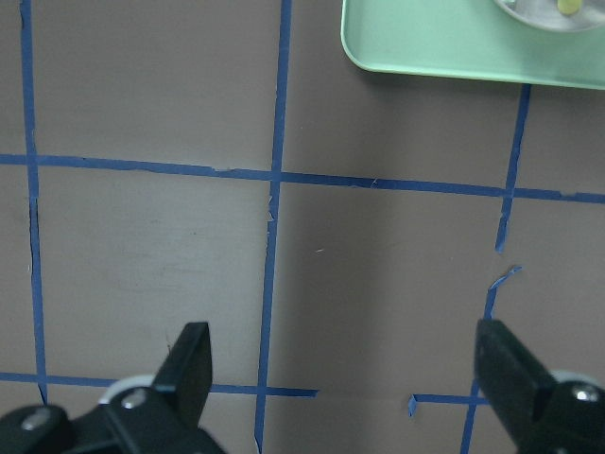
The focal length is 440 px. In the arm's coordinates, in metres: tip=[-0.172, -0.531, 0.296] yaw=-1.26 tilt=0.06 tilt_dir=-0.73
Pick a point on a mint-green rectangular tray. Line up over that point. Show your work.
Mint-green rectangular tray: at (448, 38)
Spot straight below the gripper: (312, 213)
Offset right in the picture ~ 0.133 m
Offset up in the picture ~ 0.166 m
Picture right, in the arm's axes = (cos(yaw), sin(yaw)) = (cos(-1.26), sin(-1.26)) = (0.306, -0.952)
Picture up, in the arm's axes = (-sin(yaw), cos(yaw)) = (0.952, 0.306)
Move = offset right * picture right + offset up * picture up = 0.133 * (0.306, -0.952) + 0.166 * (0.952, 0.306) = (0.199, -0.076) m
Target = tip + move = (-0.172, -0.531) + (0.199, -0.076) = (0.027, -0.607) m
Length of the move = sqrt(0.199**2 + (-0.076)**2) = 0.213 m
Lined up to begin with (within 0.02 m)? 0.213 >= 0.02, so no
